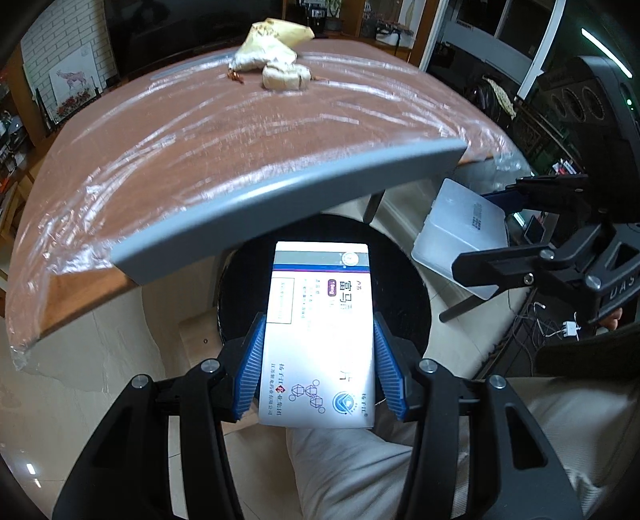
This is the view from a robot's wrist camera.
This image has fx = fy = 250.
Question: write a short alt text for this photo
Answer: a gripper with blue pads holds a white medicine box above a bin with a black liner, beside a plastic-covered table.

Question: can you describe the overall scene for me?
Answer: it's an indoor room with a shiny tiled floor and a brown table wrapped in clear plastic. a black two-fingered gripper is in the foreground, with someone's light-coloured trousers showing at the lower right. other equipment and some cables are off to the right.

Question: Tell me the distance from the camera to the point at (460, 236). (in meters) Return JSON.
Answer: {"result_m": 0.102}

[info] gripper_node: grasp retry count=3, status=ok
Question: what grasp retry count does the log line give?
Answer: 3 retries

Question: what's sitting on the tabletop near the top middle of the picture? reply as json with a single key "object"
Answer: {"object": "crumpled pale yellow and white wrapper or bag"}

Question: Depth to the black trash bin at (400, 288), please. (in meters) Return JSON.
Answer: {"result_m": 0.261}

